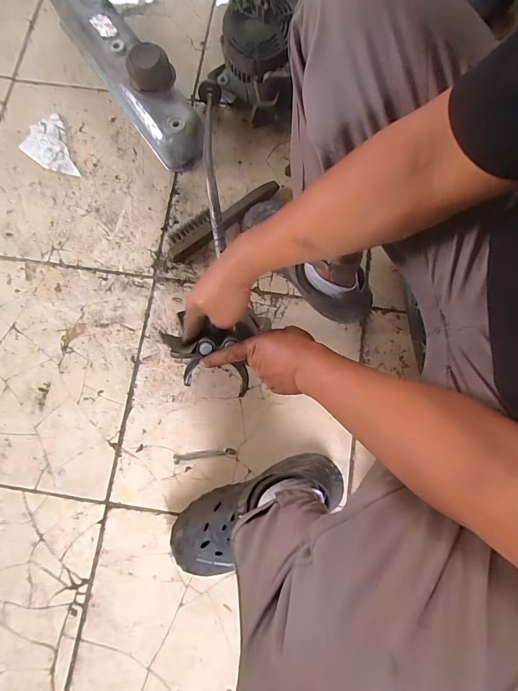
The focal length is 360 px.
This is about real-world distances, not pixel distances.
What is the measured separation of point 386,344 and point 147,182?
56.6 cm

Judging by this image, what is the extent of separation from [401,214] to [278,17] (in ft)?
1.685

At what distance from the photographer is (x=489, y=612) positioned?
0.207 m

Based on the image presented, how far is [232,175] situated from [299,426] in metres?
0.503

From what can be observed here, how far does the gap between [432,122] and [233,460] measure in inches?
22.13

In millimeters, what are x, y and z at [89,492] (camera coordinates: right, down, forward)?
(-285, 243, 651)

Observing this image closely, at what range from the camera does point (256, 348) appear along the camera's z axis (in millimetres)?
434

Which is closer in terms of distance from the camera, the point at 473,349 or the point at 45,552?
the point at 473,349

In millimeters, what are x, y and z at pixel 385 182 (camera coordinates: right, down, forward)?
(102, -133, 276)

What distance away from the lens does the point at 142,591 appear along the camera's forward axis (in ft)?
2.063

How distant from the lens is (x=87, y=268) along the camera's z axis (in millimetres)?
696

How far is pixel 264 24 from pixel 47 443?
2.654 feet

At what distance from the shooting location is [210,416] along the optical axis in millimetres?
657

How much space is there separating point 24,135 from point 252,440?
0.772 meters

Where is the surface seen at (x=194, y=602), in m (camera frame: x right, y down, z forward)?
(-0.101, 0.406, 0.626)

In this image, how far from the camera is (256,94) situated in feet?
2.049

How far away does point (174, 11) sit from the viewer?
2.429 ft

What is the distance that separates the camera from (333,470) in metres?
0.590

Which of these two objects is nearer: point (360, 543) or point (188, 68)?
point (360, 543)

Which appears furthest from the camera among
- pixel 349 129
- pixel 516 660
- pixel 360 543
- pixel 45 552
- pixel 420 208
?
pixel 45 552

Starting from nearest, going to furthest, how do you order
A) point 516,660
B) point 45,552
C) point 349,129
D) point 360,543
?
point 516,660 < point 360,543 < point 349,129 < point 45,552

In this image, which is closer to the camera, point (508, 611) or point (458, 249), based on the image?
point (508, 611)

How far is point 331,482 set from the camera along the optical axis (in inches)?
22.78
